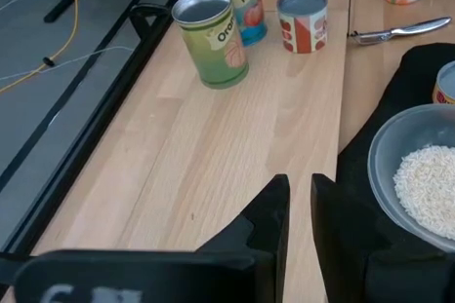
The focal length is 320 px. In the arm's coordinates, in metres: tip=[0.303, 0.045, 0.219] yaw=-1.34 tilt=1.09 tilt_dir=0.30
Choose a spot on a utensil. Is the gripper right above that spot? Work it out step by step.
Utensil: at (373, 38)
Going straight down, the gripper lands: below the image
Gap right in the image ≈ 0.124 m
Gap up in the image ≈ 0.363 m
Image right, in the arm's axes = (cos(yaw), sin(yaw)) = (cos(-1.34), sin(-1.34)) = (0.229, -0.973)
Image up, in the arm's axes = (-sin(yaw), cos(yaw)) = (0.973, 0.229)
Move = gap right · image right + gap up · image up = 0.124 · (0.229, -0.973) + 0.363 · (0.973, 0.229) = (0.382, -0.038) m
New position = tip + move = (0.303, 0.045) + (0.382, -0.038) = (0.685, 0.007) m
Distance to move = √(0.382² + (-0.038)²) = 0.384 m
Lined up (within 0.02 m)? 0.384 ≥ 0.02, so no
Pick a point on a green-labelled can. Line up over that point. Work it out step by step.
Green-labelled can: at (203, 16)
Going straight down, the gripper lands: below the image
Gap right in the image ≈ -0.097 m
Gap up in the image ≈ 0.283 m
Image right, in the arm's axes = (cos(yaw), sin(yaw)) = (cos(-1.34), sin(-1.34)) = (0.229, -0.973)
Image up, in the arm's axes = (-sin(yaw), cos(yaw)) = (0.973, 0.229)
Move = gap right · image right + gap up · image up = -0.097 · (0.229, -0.973) + 0.283 · (0.973, 0.229) = (0.253, 0.159) m
New position = tip + move = (0.303, 0.045) + (0.253, 0.159) = (0.556, 0.204) m
Distance to move = √(0.253² + 0.159²) = 0.299 m
Lined up to begin with (within 0.02 m)? 0.299 ≥ 0.02, so no
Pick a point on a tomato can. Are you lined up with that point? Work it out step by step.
Tomato can: at (301, 4)
Going straight down, the gripper lands: below the image
Gap right in the image ≈ 0.018 m
Gap up in the image ≈ 0.326 m
Image right, in the arm's axes = (cos(yaw), sin(yaw)) = (cos(-1.34), sin(-1.34)) = (0.229, -0.973)
Image up, in the arm's axes = (-sin(yaw), cos(yaw)) = (0.973, 0.229)
Move = gap right · image right + gap up · image up = 0.018 · (0.229, -0.973) + 0.326 · (0.973, 0.229) = (0.321, 0.057) m
New position = tip + move = (0.303, 0.045) + (0.321, 0.057) = (0.624, 0.102) m
Distance to move = √(0.321² + 0.057²) = 0.326 m
Lined up (within 0.02 m)? 0.326 ≥ 0.02, so no
